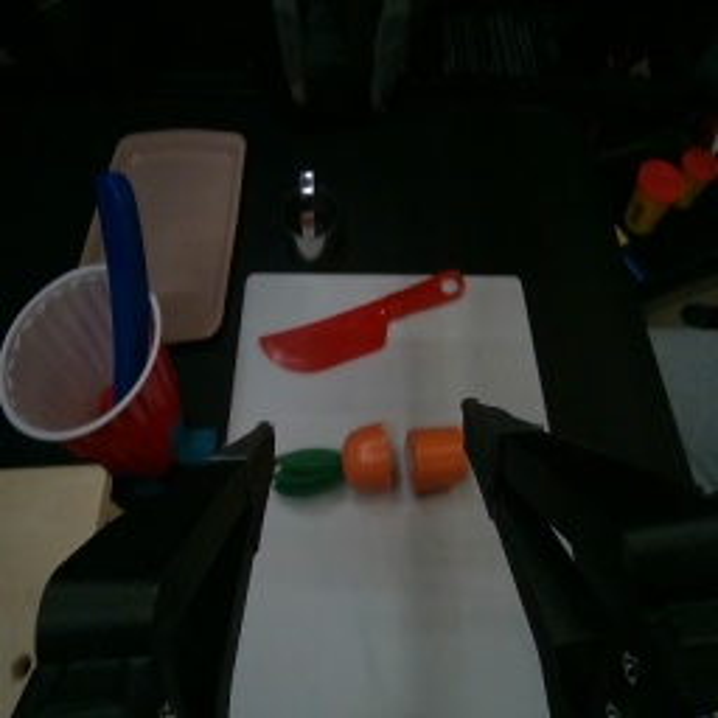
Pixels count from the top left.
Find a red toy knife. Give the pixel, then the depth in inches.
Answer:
(360, 318), 15.3 inches
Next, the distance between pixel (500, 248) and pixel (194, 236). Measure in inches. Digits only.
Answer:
11.6
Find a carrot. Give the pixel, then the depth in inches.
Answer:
(436, 458), 12.2 inches
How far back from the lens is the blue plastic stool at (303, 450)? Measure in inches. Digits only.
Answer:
Blue plastic stool not found
